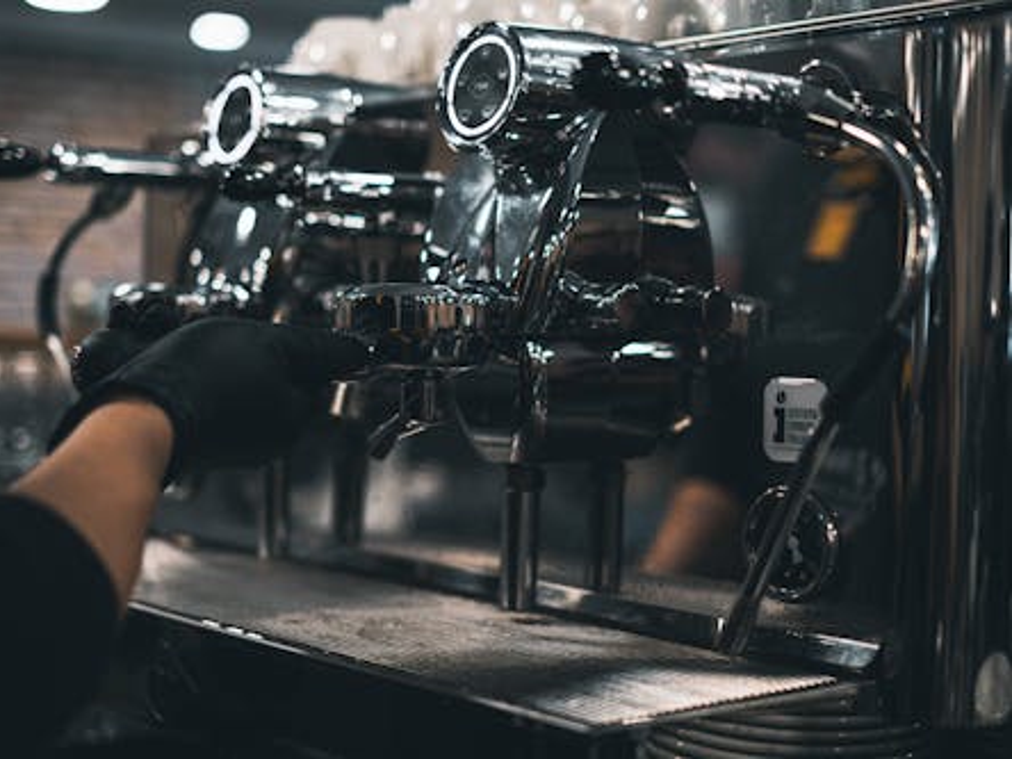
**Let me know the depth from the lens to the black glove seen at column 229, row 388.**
1.42 m

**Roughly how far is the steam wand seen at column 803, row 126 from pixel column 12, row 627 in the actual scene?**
0.64 m

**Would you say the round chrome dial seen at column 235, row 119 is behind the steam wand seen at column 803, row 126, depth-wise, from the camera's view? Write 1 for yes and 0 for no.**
1

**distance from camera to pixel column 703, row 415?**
1.72 m

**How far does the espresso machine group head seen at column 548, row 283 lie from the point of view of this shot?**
1.61 m

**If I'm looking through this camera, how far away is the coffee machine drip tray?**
1.62 m

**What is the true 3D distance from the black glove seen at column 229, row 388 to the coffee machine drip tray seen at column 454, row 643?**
0.29 m

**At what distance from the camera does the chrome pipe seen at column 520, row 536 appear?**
1.75 m

